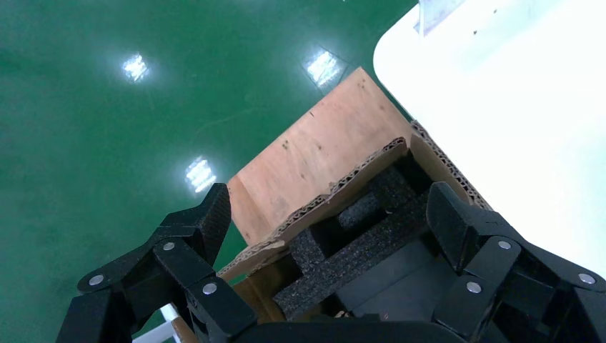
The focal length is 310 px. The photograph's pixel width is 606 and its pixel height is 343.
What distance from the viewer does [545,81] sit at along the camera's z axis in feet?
1.175

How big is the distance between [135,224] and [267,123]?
1.080 feet

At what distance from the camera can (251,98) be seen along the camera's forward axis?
495mm

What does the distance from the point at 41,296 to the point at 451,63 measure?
3.026 ft

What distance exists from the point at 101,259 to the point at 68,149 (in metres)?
0.231

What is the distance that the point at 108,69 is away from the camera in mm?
571

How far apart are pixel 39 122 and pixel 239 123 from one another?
0.461m

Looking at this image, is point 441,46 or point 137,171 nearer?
point 441,46

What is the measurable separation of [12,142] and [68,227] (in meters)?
0.228

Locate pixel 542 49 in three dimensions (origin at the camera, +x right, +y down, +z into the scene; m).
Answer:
(0.277, -0.146, 0.357)

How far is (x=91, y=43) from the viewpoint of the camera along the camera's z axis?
0.578 meters

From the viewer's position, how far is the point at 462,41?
385 mm

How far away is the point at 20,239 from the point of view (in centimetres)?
68.6

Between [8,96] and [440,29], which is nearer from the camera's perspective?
[440,29]

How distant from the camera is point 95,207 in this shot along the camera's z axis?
0.612 metres

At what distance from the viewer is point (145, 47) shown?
0.543 metres

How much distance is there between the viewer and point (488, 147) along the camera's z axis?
384mm

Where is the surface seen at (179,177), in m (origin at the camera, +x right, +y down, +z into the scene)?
(-0.218, 0.004, 0.545)

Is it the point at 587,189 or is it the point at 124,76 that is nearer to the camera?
the point at 587,189

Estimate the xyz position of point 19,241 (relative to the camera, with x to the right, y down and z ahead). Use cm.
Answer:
(-63.4, 14.9, 68.8)

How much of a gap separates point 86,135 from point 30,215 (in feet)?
0.808
